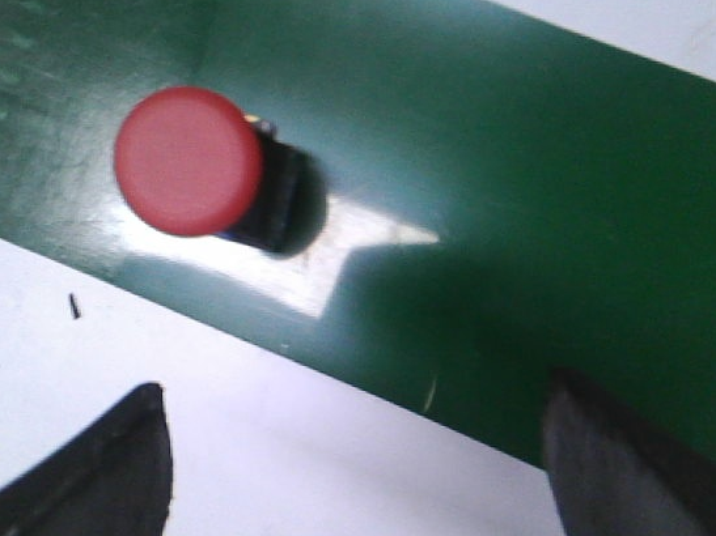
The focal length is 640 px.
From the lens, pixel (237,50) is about 232 mm away.
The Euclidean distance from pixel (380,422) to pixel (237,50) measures 173 mm.
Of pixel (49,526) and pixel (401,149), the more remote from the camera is pixel (401,149).
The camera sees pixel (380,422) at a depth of 300 mm.
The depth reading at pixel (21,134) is 235 mm.
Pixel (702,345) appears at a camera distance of 223 mm.
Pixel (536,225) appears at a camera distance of 226 mm.
